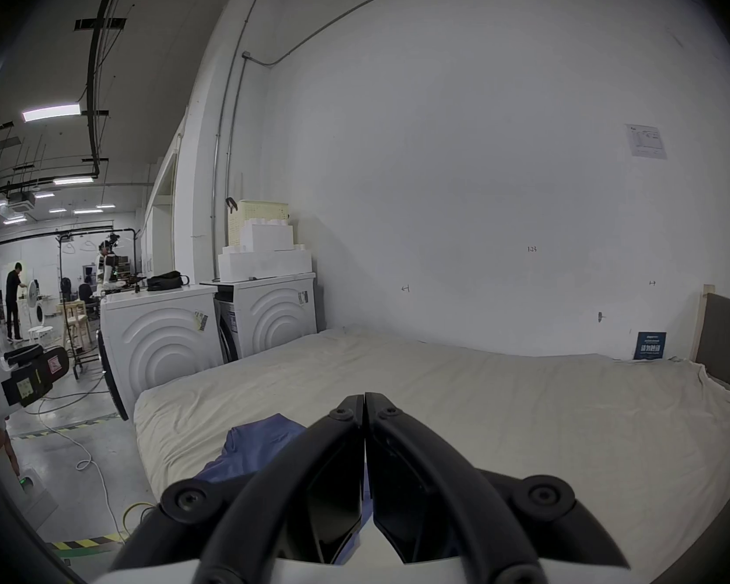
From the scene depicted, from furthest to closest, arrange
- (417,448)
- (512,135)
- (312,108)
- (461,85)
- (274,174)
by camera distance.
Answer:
(274,174) → (312,108) → (461,85) → (512,135) → (417,448)

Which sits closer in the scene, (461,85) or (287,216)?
(461,85)

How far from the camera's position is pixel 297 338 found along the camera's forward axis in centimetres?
147.1

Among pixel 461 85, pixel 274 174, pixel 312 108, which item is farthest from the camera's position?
pixel 274 174

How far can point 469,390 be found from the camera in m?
0.712

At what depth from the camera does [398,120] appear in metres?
1.194

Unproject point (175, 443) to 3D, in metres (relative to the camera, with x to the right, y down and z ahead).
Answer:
(-0.493, 0.395, 0.444)

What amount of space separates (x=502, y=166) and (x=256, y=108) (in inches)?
91.61

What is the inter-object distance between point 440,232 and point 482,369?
0.676 meters

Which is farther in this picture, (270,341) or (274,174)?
(274,174)

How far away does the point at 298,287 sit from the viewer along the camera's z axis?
4.858ft

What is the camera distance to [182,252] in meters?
1.881

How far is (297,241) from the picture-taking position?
183.1 centimetres

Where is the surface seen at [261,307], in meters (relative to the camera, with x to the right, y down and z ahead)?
(-0.556, 0.087, 1.264)

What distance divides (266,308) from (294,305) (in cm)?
20.0

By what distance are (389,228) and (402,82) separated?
3.047 ft

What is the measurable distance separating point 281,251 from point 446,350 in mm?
1062

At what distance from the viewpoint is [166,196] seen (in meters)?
3.534

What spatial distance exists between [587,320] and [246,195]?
2.561m

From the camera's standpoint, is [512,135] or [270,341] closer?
[512,135]

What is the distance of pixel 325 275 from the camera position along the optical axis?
1685mm

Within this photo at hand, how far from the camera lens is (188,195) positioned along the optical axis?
168.4 centimetres

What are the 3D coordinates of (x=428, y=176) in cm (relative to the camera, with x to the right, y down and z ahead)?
(32.4, -59.1, 115.9)
